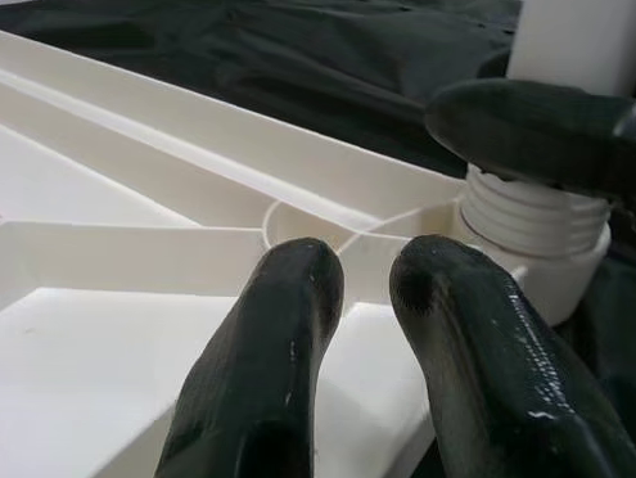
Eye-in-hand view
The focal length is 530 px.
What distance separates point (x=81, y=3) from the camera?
513 millimeters
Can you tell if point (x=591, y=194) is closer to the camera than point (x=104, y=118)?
yes
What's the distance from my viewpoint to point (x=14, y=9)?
488 millimeters
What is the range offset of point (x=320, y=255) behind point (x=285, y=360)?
32 millimeters
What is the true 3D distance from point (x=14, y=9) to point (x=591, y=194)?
537 millimeters
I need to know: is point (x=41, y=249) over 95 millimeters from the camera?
yes
